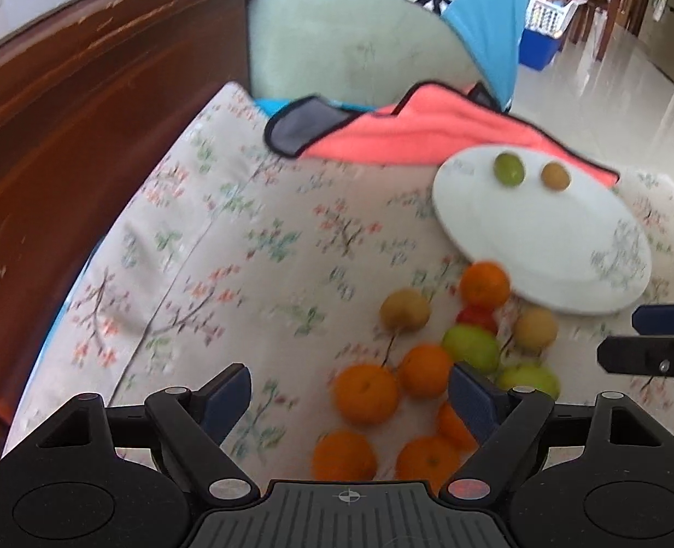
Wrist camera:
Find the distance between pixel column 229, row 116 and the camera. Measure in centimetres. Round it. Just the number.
36
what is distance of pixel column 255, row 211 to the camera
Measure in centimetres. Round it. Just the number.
32
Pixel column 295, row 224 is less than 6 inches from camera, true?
no
